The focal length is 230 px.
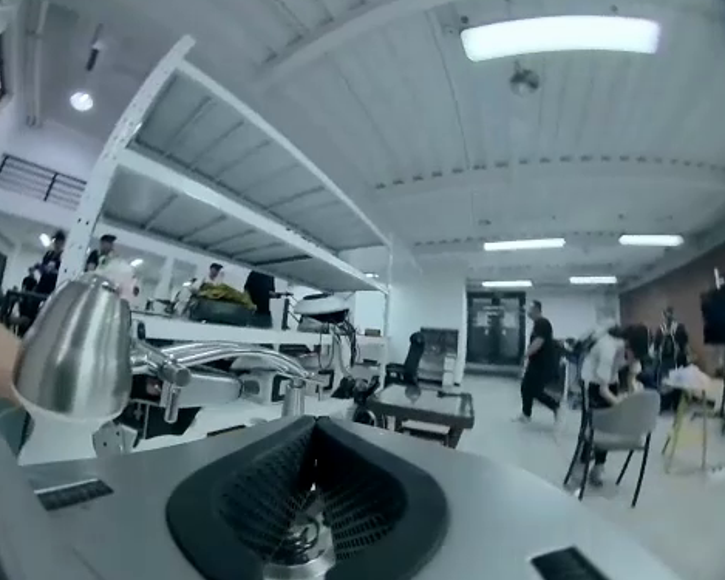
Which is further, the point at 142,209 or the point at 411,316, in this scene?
the point at 411,316

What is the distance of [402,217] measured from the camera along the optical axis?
3627 millimetres

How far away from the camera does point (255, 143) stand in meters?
0.880

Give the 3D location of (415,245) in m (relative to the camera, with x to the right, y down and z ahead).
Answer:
(1.059, -0.892, 4.668)

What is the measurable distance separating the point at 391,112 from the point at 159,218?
1.962 m

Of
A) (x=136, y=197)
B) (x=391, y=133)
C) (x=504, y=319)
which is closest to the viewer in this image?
(x=136, y=197)

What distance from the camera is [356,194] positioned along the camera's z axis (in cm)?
305.9

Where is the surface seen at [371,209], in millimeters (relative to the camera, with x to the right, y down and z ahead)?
(159, -1207, 3440)

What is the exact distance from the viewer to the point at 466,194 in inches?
113.04

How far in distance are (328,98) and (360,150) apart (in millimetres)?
700

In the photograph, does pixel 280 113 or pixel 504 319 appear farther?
pixel 504 319

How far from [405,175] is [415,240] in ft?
6.367

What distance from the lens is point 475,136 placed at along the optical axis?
195.1cm

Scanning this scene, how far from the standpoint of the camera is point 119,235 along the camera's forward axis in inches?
144.66

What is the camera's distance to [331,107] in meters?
1.714

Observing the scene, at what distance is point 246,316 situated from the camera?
1.077 meters

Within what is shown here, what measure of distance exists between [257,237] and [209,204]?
348mm

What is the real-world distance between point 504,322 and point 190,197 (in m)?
6.018

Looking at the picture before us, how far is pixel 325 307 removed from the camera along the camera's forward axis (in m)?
1.271

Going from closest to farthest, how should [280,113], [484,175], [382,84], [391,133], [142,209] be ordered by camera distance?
1. [142,209]
2. [382,84]
3. [280,113]
4. [391,133]
5. [484,175]

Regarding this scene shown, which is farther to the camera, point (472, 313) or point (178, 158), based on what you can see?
point (472, 313)

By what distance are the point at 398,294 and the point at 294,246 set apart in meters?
4.854

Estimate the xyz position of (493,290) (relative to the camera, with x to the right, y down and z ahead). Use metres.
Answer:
(3.105, -0.013, 5.313)
